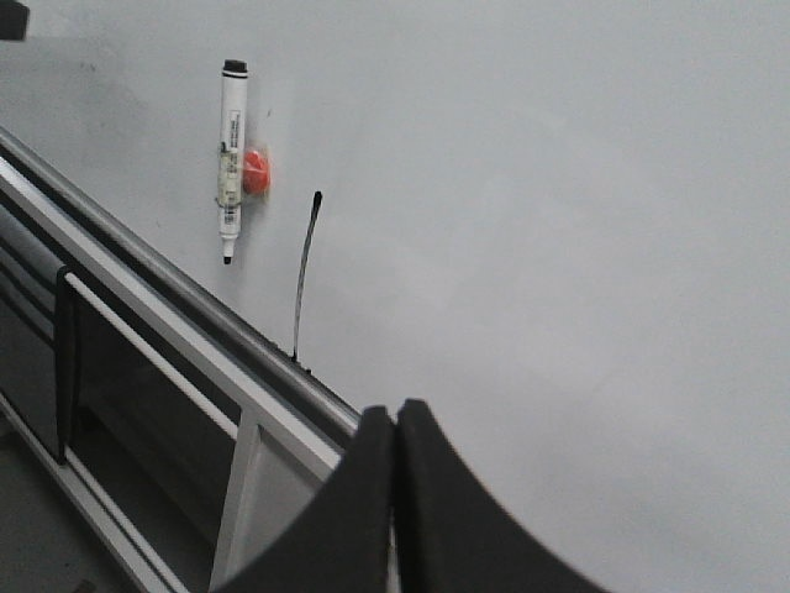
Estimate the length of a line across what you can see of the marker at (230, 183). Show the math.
True size ≈ 13.6 cm
Endpoints: (227, 263), (235, 61)
Size in pixels = √((235 - 227)² + (263 - 61)²) = 202 px
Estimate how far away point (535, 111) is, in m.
0.279
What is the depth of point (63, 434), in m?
0.756
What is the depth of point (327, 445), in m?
0.444
